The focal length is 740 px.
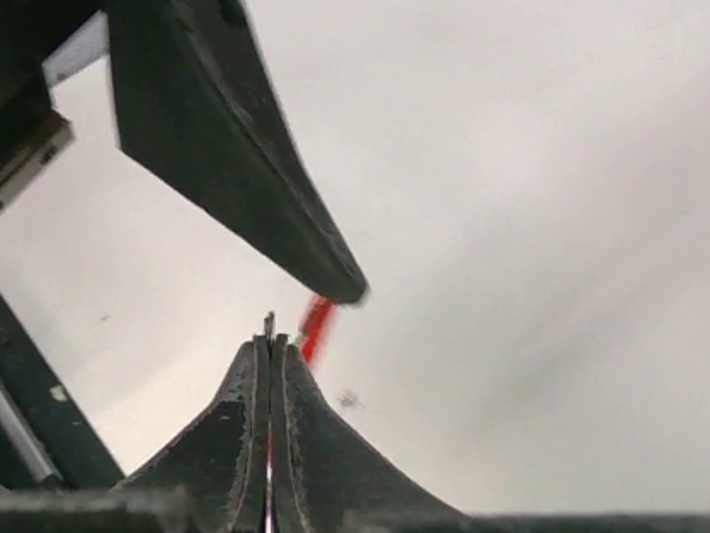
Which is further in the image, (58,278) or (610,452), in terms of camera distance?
(58,278)

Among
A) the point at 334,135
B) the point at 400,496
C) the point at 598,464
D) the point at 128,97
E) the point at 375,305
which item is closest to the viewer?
the point at 400,496

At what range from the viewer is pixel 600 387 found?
0.48 meters

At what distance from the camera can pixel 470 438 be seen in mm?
463

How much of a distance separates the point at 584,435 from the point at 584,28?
35.5 centimetres

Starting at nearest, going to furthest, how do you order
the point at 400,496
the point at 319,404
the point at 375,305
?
the point at 400,496, the point at 319,404, the point at 375,305

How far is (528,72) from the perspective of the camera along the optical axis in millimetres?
618

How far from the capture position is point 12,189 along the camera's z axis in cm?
17.5

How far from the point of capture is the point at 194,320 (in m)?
0.51

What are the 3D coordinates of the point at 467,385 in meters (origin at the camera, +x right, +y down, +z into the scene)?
(0.071, 0.077, 0.481)

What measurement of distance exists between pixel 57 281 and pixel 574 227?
0.38 meters

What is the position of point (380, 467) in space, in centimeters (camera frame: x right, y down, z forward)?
(0.3, 2.4, 8.7)

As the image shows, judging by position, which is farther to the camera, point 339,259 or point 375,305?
point 375,305

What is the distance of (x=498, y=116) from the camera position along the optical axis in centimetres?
59.6

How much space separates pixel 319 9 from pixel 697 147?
0.33m

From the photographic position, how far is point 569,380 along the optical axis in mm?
481

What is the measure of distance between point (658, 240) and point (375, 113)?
0.23 m

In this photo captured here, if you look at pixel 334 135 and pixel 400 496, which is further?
pixel 334 135

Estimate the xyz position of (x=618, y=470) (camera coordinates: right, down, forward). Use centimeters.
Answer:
(15.5, 12.1, 45.1)

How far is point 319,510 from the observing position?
7.2cm

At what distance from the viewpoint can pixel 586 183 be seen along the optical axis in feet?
1.84

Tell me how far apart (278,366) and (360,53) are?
547 mm

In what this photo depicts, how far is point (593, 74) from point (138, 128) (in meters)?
0.51
